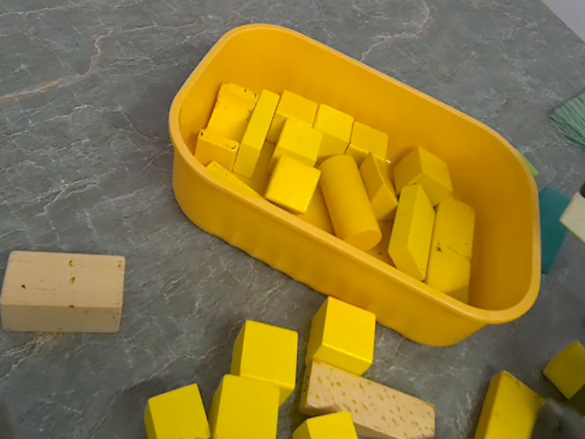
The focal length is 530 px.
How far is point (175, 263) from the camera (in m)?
0.336
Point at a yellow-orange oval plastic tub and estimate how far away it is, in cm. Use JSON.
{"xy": [263, 58], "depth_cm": 41.8}
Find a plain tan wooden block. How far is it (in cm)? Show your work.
Position in the image: (63, 292)
Edges: (2, 290), (123, 295)
Apparent size = sqrt((123 - 2)^2 + (295 - 290)^2) = 121 px
Physical size: about 5.9 cm
Depth = focal length * physical size / apparent size = 530 * 5.9 / 121 = 25.8 cm
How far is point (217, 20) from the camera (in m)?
0.509
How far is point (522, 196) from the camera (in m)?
0.373
